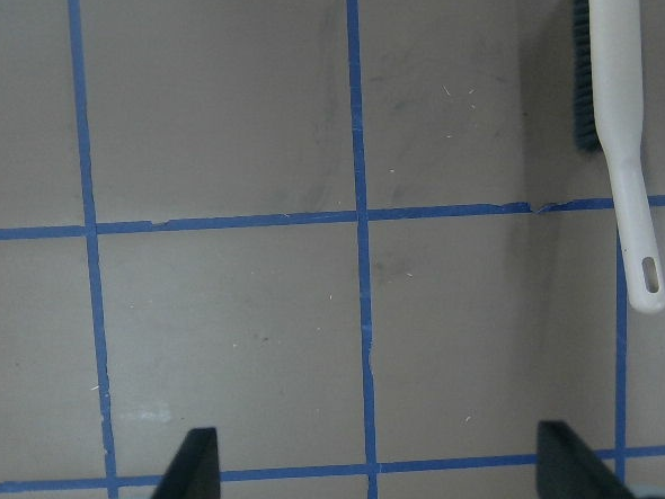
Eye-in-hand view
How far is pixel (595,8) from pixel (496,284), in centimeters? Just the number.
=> 24.4
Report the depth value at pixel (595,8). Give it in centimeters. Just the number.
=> 41.1
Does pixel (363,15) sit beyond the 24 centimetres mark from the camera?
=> Yes
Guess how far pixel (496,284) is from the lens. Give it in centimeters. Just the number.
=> 48.1
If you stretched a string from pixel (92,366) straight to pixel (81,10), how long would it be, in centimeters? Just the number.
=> 31.8
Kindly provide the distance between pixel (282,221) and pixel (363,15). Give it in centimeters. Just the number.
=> 19.6
